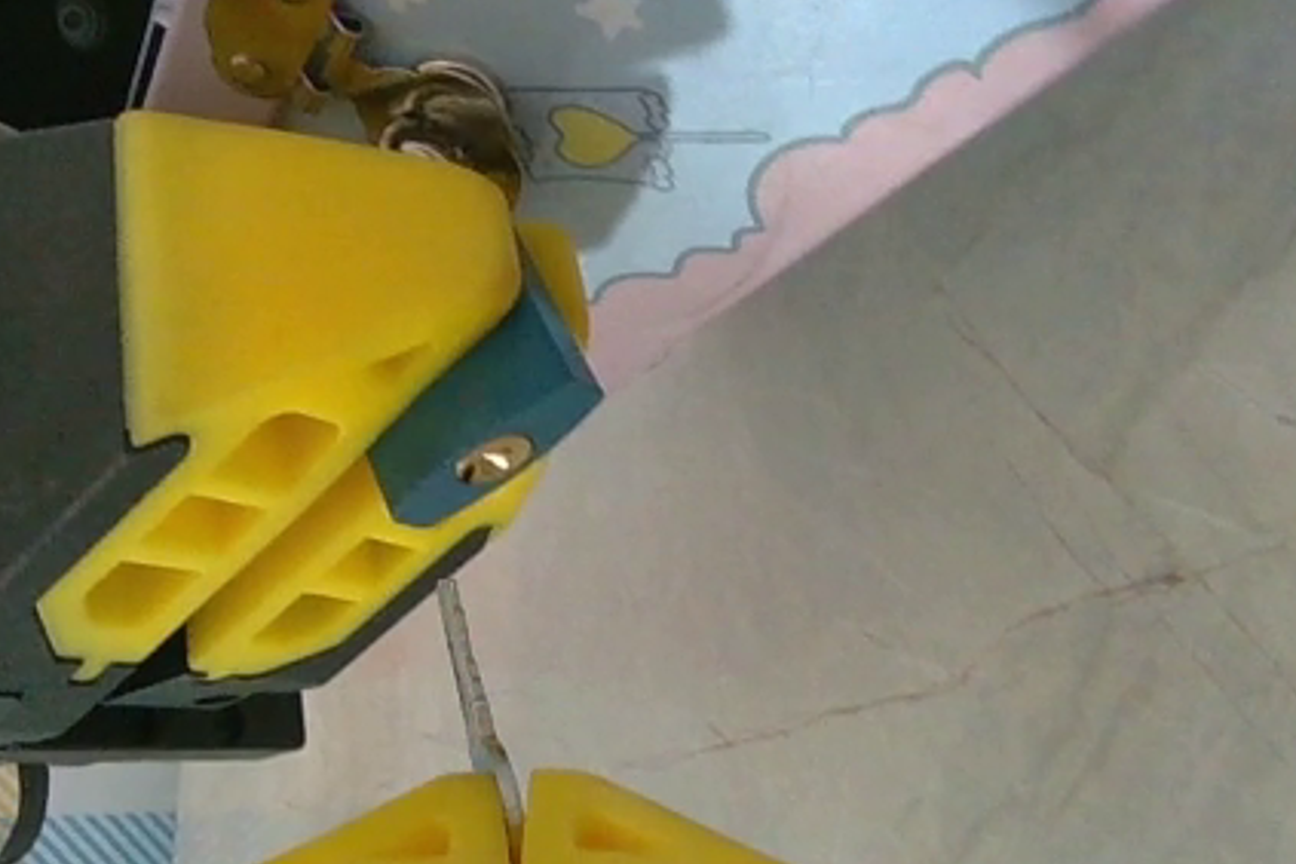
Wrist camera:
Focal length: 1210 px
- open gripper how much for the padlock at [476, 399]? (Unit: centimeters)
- Maybe 1.3 cm.
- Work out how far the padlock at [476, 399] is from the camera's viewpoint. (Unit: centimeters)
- Roughly 11.6 cm.
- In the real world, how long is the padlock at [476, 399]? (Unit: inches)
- Approximately 1.0 in.
